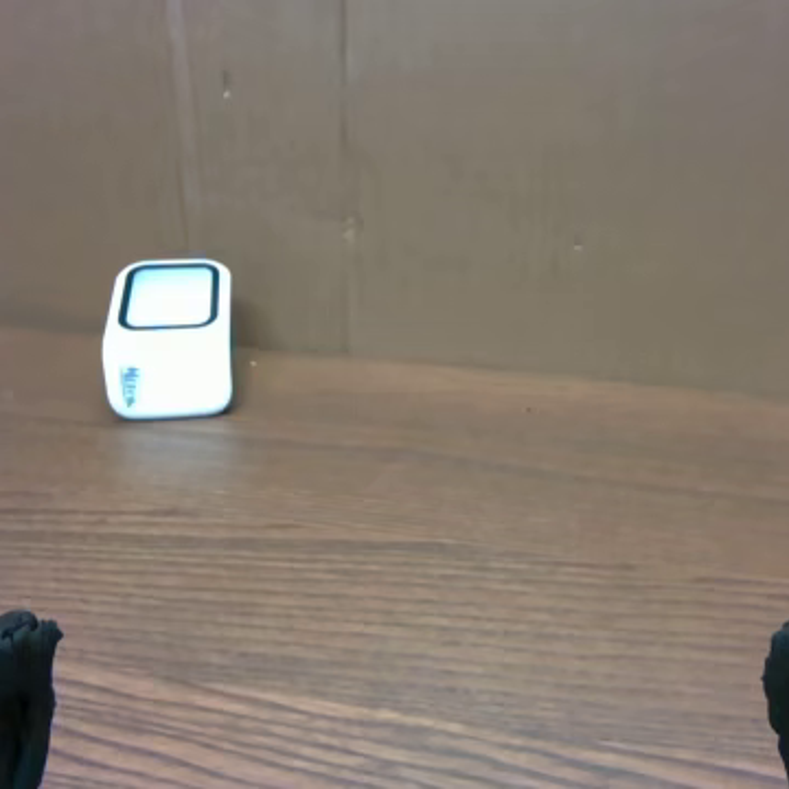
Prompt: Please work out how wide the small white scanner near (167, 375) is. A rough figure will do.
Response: 0.09m.

